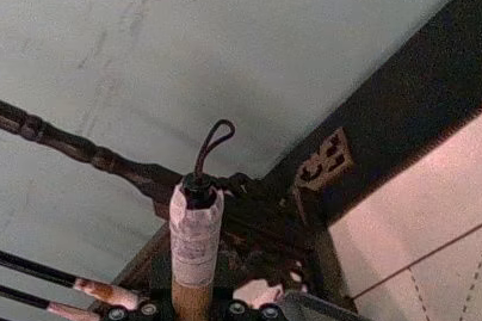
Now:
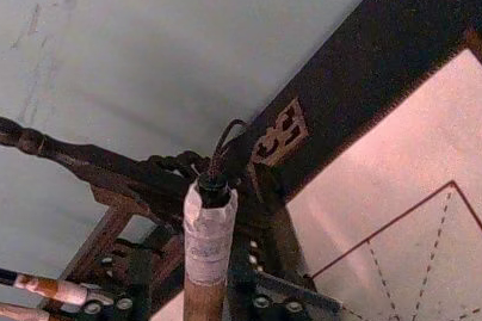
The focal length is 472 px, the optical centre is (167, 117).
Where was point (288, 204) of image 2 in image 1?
[330, 228]
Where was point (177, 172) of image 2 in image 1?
[229, 192]
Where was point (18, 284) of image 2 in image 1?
[77, 286]
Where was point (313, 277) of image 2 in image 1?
[354, 299]
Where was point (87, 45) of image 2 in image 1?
[147, 69]
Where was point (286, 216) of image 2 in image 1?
[329, 239]
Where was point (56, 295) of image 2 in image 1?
[111, 299]
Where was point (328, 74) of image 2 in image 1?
[374, 107]
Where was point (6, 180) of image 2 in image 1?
[59, 188]
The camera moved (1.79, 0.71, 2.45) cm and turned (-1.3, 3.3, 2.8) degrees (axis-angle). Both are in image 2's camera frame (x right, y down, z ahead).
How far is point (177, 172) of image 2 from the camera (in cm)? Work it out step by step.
In image 1: (229, 192)
Lens distortion: small
Corrected for the turn = (229, 192) rotated by (1.3, -3.3, -2.8) degrees = (205, 178)
Parallax in x = 205 − 177 = 28 px
Pixels from centre = 205 − 167 = 38 px
Depth = (focal length × move right − pixels from centre × move ahead) / parallax = (472 × 1.79 − 38 × 2.45) / 28 = (844.88 − 93.1) / 28 = 751.78 / 28 = 26.8 cm
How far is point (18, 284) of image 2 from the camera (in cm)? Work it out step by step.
In image 1: (77, 286)
Lens distortion: small
Corrected for the turn = (77, 286) rotated by (1.3, -3.3, -2.8) degrees = (58, 281)
Parallax in x = 58 − 18 = 40 px
Pixels from centre = 58 − 167 = -109 px
Depth = (focal length × move right − pixels from centre × move ahead) / parallax = (472 × 1.79 − (-109) × 2.45) / 40 = (844.88 − (-267.05)) / 40 = 1111.93 / 40 = 27.8 cm
